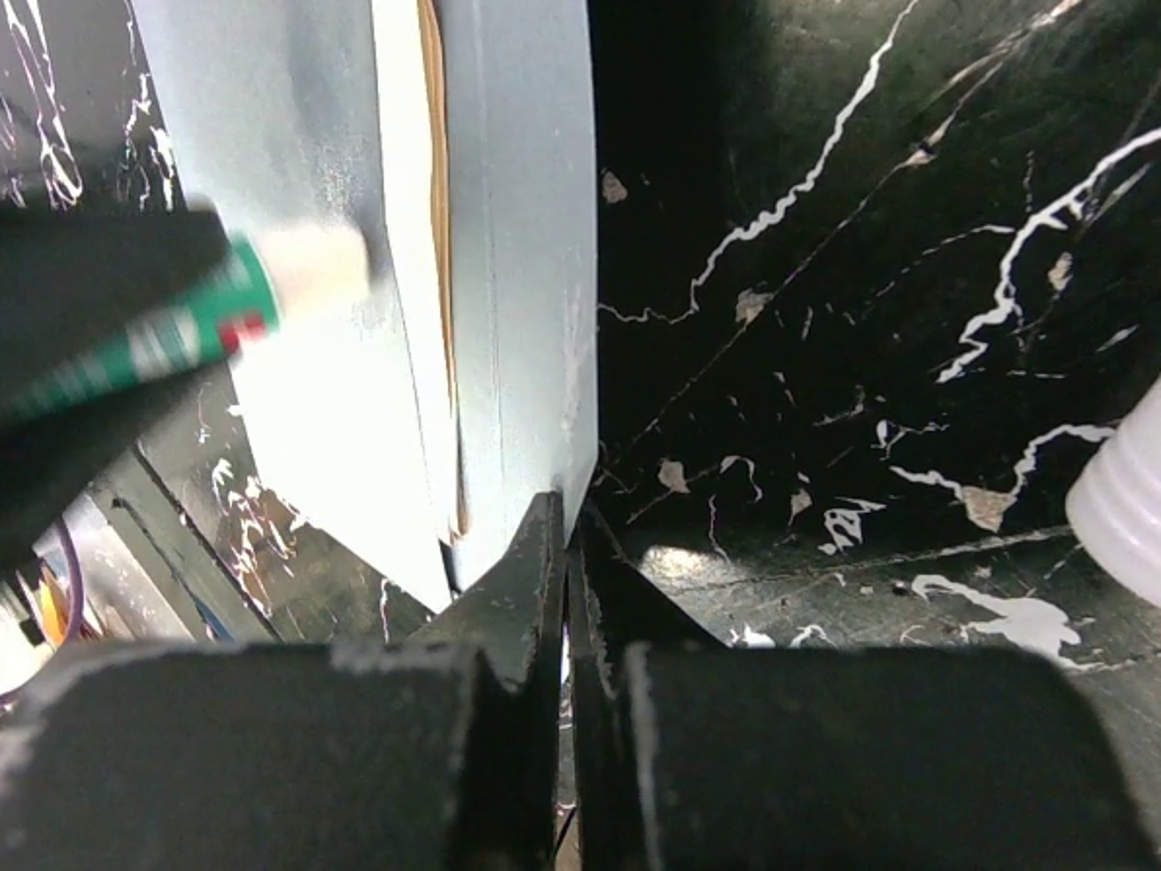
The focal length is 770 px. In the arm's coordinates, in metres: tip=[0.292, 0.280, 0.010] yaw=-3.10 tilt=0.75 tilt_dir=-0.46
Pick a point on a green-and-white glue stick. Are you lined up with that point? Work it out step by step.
Green-and-white glue stick: at (308, 267)
Spot straight below the gripper: (575, 503)
Offset right in the picture ≈ -0.052 m
Offset up in the picture ≈ 0.042 m
Picture right, in the arm's axes = (cos(yaw), sin(yaw)) = (cos(-3.10), sin(-3.10)) = (-0.999, -0.042)
Picture up, in the arm's axes = (-sin(yaw), cos(yaw)) = (0.042, -0.999)
Move = offset right × picture right + offset up × picture up = -0.052 × (-0.999, -0.042) + 0.042 × (0.042, -0.999) = (0.054, -0.040) m
Goal = tip + move = (0.292, 0.280) + (0.054, -0.040) = (0.346, 0.240) m
Distance to move = √(0.054² + (-0.040)²) = 0.067 m
Lined up (within 0.02 m)? 0.067 ≥ 0.02, so no
